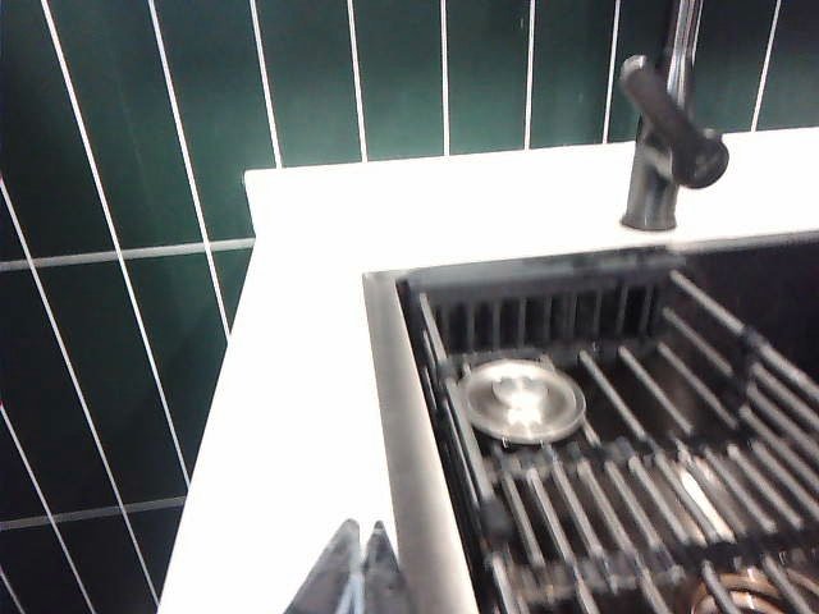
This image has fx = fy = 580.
Based on this wrist cam shot, is the slatted rack located at (614, 473) left of where the TCP is now? Reply YES or NO.
Answer:
NO.
remaining gripper advance to the slatted rack located at (614, 473)?
Answer:
About 0.192 m along the axis.
